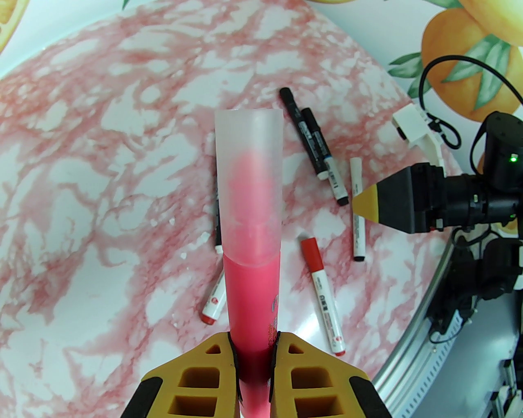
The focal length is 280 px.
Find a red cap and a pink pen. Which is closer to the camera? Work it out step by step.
Red cap: at (309, 245), depth ≈ 30.1 cm
Pink pen: at (249, 137), depth ≈ 5.8 cm
Compare the depths: 5.8 < 30.1
Closer to the camera: pink pen
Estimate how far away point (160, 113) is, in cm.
30.7
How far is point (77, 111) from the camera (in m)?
0.273
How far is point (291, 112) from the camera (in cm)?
35.6
